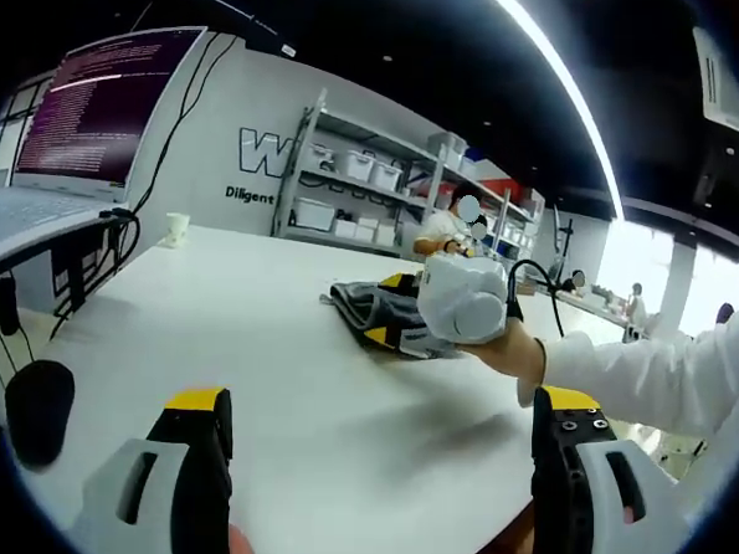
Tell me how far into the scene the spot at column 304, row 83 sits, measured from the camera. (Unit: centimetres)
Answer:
228.0
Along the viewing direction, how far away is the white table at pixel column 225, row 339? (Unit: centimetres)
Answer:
26.5
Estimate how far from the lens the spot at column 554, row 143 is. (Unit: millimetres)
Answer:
2820
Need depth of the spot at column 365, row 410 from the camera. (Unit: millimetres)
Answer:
221
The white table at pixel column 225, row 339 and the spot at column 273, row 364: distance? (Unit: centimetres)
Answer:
7.0
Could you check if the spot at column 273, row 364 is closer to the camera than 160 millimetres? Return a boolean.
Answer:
False
